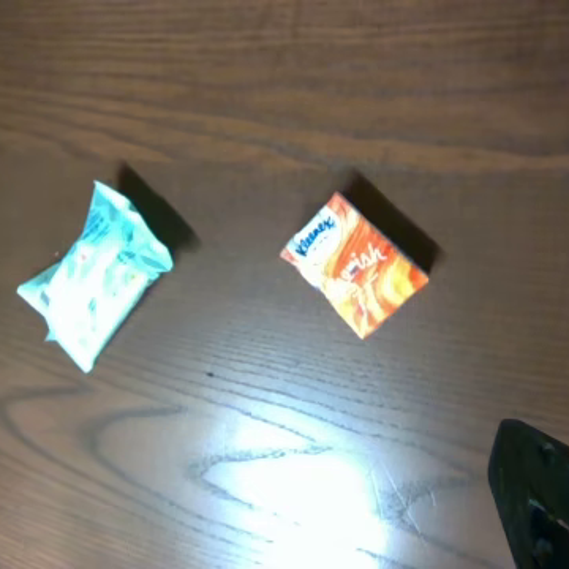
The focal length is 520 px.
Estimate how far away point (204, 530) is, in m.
0.380
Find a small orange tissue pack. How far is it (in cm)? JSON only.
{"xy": [350, 261], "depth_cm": 29.4}
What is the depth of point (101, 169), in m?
0.391
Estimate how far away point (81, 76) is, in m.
0.392
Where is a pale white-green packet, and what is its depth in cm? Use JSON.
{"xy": [84, 293], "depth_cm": 36.8}
